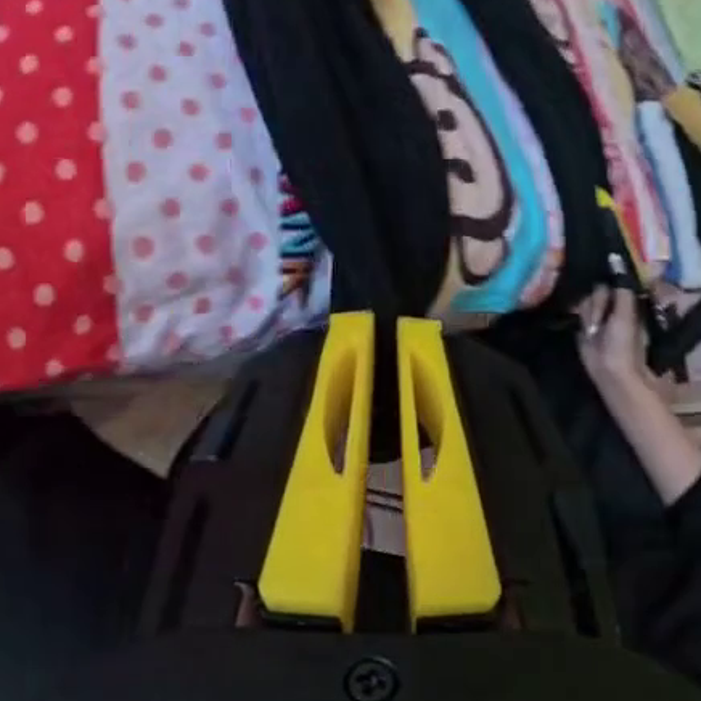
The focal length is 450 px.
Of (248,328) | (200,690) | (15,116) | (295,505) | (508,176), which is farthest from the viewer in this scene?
(508,176)

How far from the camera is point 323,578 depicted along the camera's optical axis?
2.57 inches

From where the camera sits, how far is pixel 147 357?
0.202 meters

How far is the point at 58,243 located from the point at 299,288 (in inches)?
4.53

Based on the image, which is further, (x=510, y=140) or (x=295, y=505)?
(x=510, y=140)

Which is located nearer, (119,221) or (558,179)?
(119,221)

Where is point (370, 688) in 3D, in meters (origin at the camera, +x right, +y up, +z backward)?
(0.002, -0.044, -0.050)

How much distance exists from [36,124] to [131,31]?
61 millimetres

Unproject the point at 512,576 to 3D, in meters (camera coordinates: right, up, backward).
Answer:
(0.025, -0.036, -0.063)

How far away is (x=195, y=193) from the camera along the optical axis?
0.585 feet

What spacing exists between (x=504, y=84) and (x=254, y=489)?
15.85 inches

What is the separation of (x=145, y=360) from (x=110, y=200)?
0.255 ft

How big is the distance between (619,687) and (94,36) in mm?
247

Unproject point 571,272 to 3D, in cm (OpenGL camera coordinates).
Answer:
(21.2, 7.4, -39.7)

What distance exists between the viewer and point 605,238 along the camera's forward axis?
1.340 feet

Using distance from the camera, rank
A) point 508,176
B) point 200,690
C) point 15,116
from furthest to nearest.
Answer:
point 508,176 → point 15,116 → point 200,690

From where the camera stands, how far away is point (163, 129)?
0.544 feet

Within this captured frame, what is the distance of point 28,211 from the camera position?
0.139 metres

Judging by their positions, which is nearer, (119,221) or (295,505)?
(295,505)

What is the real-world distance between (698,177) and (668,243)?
128 mm

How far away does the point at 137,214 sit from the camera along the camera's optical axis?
16.5 cm

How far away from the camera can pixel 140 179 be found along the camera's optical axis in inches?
6.42

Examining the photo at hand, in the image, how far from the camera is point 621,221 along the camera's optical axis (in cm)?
43.5
